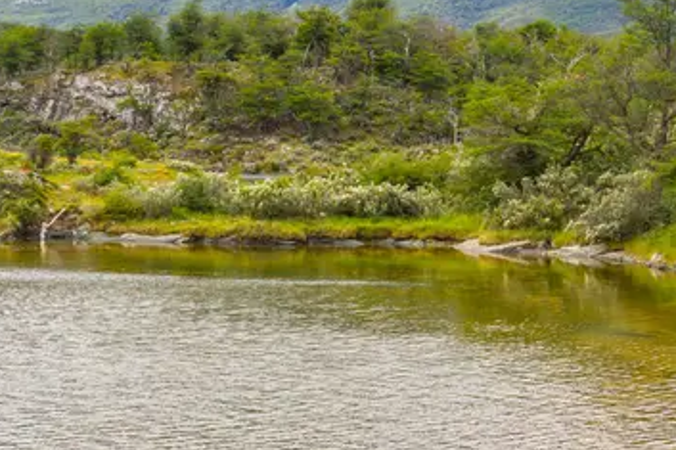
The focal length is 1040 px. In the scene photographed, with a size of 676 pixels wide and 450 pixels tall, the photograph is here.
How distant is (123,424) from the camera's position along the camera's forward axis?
90.6 ft

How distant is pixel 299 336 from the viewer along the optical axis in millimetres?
41207

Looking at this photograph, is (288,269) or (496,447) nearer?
(496,447)

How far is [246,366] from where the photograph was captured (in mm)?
34980

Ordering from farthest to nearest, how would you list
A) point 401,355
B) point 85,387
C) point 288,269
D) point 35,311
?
1. point 288,269
2. point 35,311
3. point 401,355
4. point 85,387

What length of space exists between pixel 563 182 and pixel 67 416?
5608cm

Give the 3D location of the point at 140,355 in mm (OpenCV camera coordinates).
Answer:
(-7020, 4635, 36792)

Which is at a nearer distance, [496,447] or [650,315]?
[496,447]

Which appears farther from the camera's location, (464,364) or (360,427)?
(464,364)

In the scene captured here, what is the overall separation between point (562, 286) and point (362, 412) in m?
31.2

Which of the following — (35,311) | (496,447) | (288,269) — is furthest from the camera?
(288,269)

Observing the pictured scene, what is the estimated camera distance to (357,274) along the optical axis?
2483 inches

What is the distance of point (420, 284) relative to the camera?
5803 centimetres

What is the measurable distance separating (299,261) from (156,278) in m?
14.5

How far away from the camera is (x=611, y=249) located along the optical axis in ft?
239

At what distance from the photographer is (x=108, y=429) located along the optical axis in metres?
27.1

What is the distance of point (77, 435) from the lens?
2651cm

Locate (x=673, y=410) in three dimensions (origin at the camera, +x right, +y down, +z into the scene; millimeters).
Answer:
(9407, 5212, 30174)

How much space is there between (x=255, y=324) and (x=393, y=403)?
14.1 m

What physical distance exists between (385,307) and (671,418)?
69.5 feet

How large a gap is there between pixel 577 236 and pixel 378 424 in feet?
163

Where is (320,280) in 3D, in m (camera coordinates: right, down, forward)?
(-1.01, 3.18, 59.80)

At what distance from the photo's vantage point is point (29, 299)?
4987 cm
